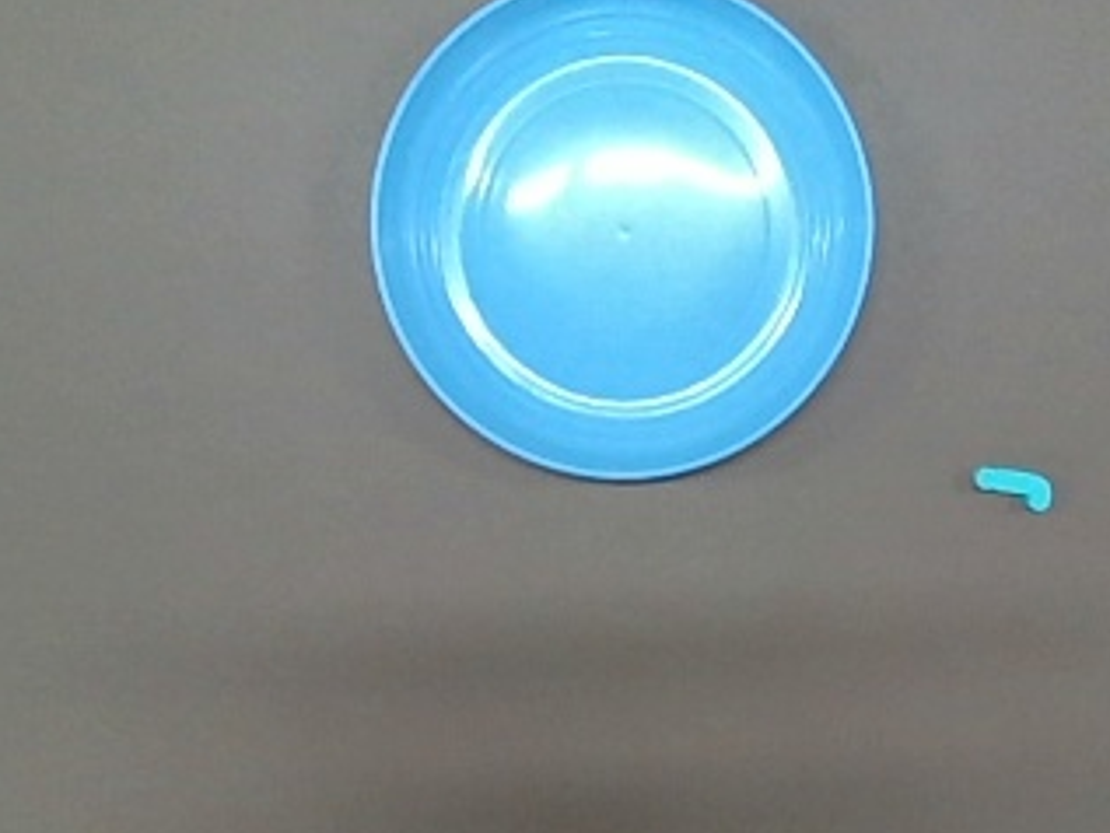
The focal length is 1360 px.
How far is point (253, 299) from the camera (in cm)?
55.6
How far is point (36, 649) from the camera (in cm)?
57.5
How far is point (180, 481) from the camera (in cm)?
56.6
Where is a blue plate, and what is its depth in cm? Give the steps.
Pixel: (618, 180)
Opposite edges: (398, 335), (845, 111)
Apparent span = sqrt((845 - 398)**2 + (335 - 111)**2) = 500 px
Actual span ~ 19.7 cm
Distance from the camera = focal length * actual span / apparent span = 1360 * 19.7 / 500 = 53.6 cm
